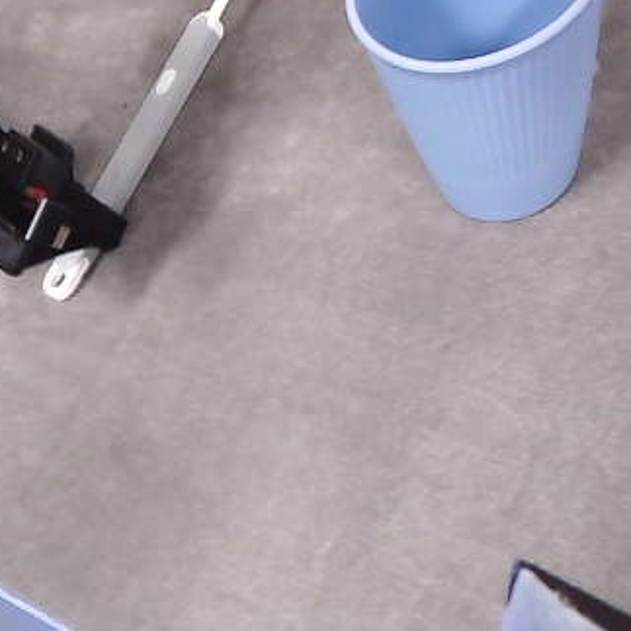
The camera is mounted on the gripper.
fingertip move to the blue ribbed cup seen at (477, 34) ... right by 10.6cm, then up by 8.5cm, then forward by 25.6cm
